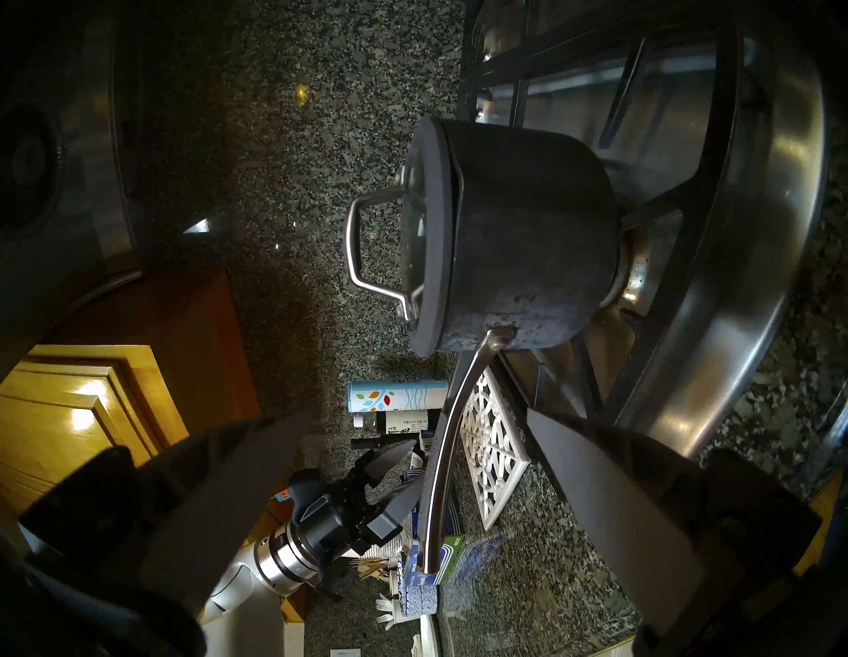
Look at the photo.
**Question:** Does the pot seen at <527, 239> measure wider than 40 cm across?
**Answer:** Nope

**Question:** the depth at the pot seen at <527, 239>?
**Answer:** 15 cm

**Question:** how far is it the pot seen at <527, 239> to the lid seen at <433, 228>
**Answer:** 4 cm

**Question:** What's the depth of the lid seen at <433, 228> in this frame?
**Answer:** 15 cm

